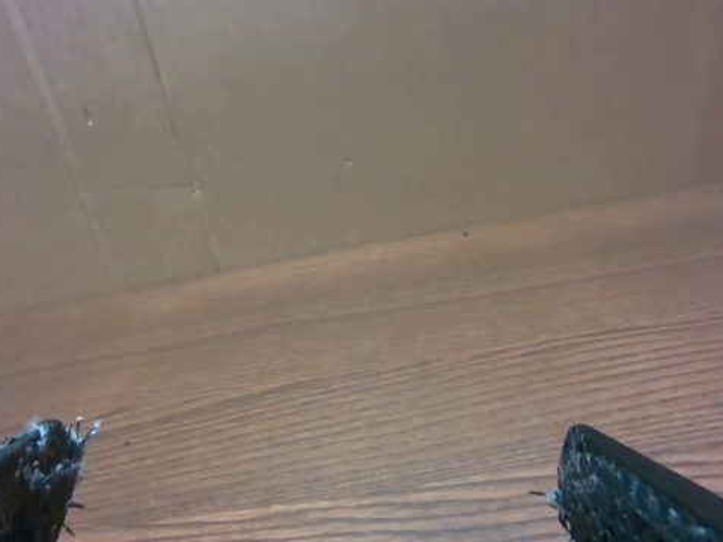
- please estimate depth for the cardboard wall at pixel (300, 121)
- About 571 millimetres.
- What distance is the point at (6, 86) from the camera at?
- About 530 millimetres.
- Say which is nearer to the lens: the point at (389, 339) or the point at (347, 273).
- The point at (389, 339).
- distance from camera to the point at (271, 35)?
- About 530 millimetres.
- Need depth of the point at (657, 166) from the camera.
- About 624 millimetres.
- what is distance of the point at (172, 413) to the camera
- About 399 millimetres.
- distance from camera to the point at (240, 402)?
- About 399 millimetres.
